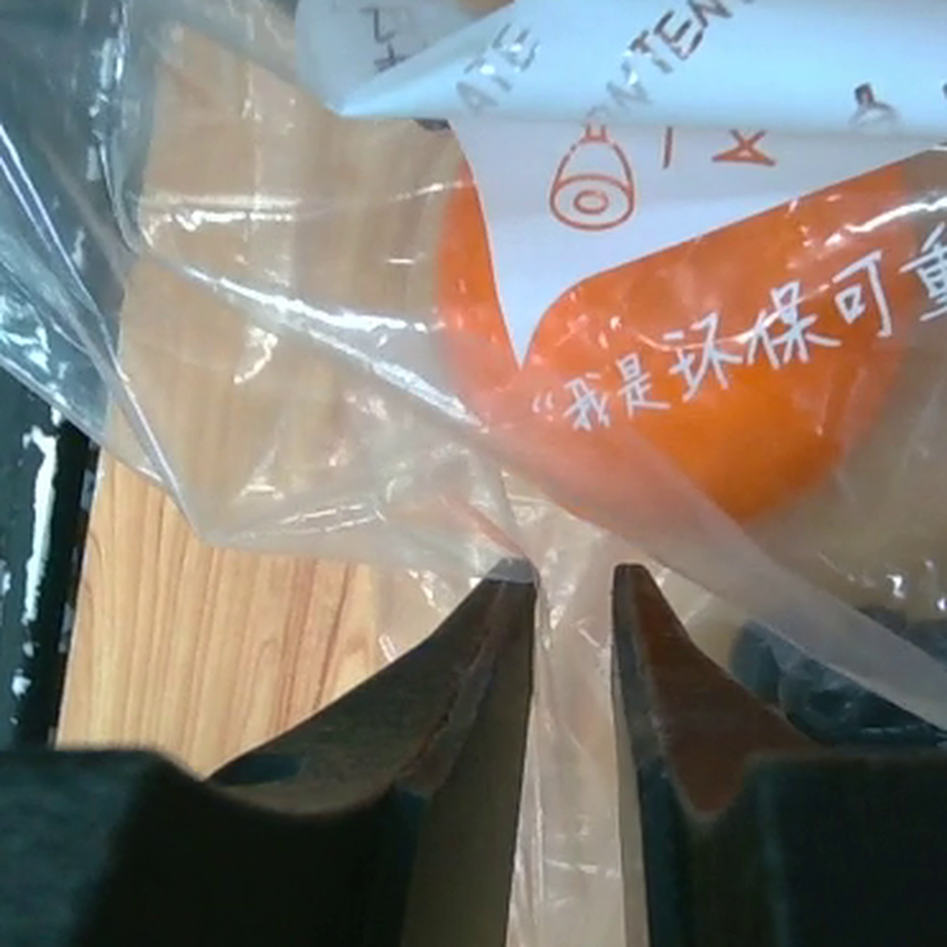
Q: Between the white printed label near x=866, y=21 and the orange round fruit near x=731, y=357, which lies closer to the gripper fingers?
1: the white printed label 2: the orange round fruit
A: 2
